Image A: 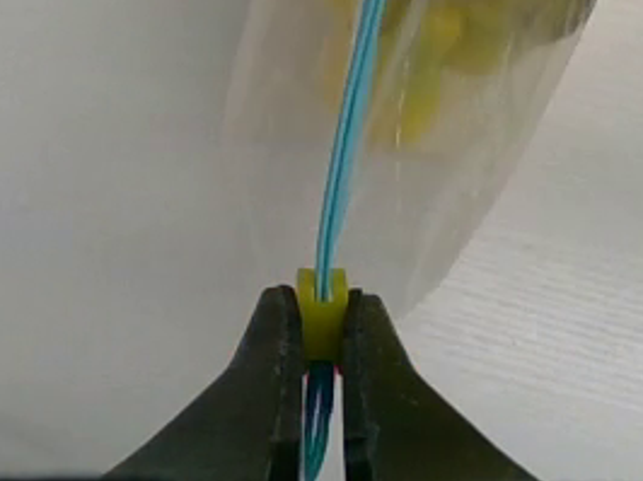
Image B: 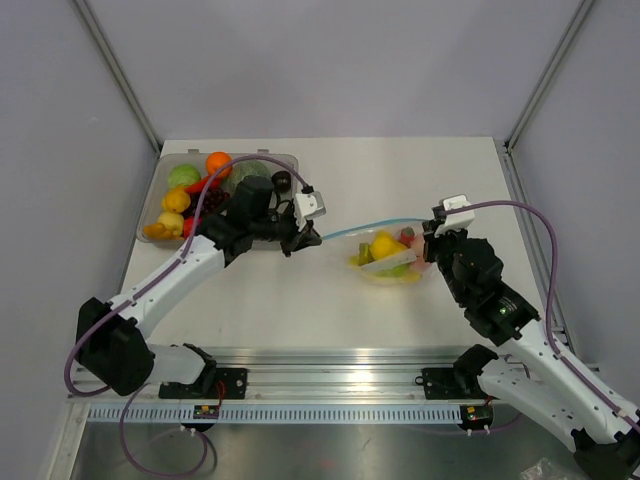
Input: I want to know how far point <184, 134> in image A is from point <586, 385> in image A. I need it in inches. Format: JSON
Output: {"estimate_in": 6.9}
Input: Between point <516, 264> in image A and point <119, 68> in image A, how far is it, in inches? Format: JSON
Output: {"estimate_in": 6.7}
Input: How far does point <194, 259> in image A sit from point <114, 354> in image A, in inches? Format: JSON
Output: {"estimate_in": 1.8}
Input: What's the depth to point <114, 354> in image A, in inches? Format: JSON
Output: {"estimate_in": 13.8}
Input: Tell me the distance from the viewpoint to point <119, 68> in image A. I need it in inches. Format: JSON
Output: {"estimate_in": 14.5}
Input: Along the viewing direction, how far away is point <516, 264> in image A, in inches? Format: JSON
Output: {"estimate_in": 13.7}
